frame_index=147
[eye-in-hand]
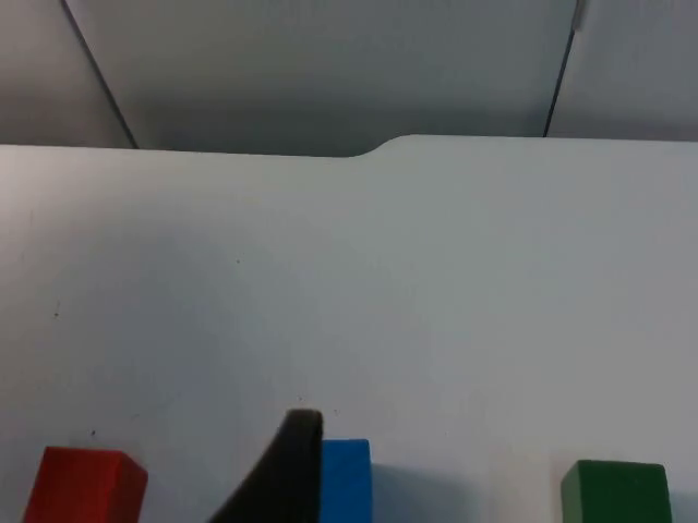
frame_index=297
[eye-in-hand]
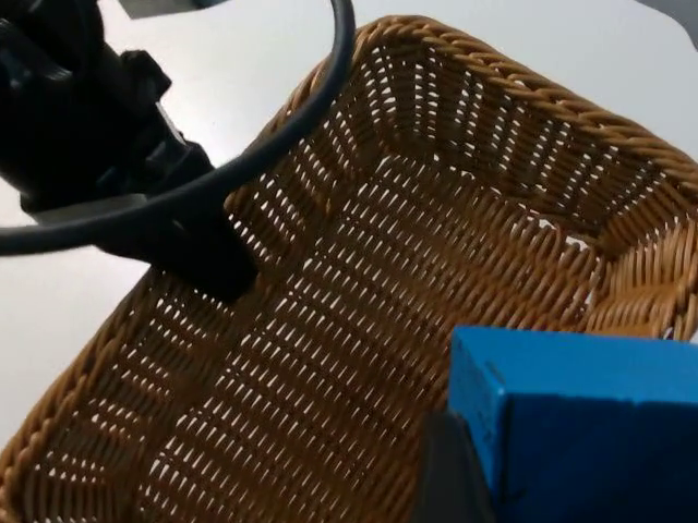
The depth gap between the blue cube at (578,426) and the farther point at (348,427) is 26 cm.
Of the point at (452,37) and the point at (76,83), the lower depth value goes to the point at (76,83).
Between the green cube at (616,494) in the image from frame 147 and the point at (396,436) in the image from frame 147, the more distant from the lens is the point at (396,436) in the image from frame 147.
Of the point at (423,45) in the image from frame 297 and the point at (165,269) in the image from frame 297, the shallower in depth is the point at (165,269) in the image from frame 297.
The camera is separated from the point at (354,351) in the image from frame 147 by 49 cm.
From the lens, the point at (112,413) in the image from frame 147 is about 47 cm away.
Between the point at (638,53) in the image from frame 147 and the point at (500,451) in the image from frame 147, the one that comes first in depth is the point at (500,451) in the image from frame 147.
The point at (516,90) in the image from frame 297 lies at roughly 34 cm from the camera.
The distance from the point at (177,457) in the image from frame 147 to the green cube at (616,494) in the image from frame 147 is 28 cm.
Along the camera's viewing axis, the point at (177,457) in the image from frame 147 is 45 cm out.
